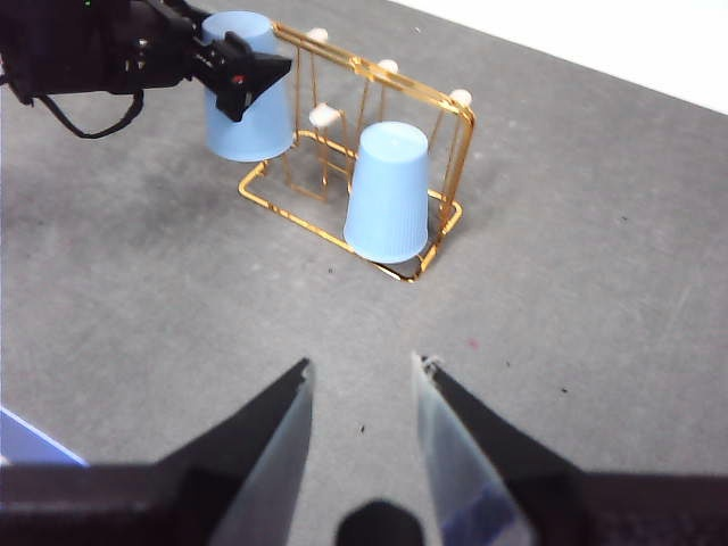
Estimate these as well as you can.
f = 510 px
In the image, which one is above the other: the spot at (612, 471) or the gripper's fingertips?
The gripper's fingertips.
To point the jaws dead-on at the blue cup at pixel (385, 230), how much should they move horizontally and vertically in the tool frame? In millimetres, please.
Right 11 mm and down 58 mm.
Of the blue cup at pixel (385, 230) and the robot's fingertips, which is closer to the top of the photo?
The blue cup at pixel (385, 230).
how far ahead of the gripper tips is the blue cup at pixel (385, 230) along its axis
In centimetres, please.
Approximately 32.0 cm.
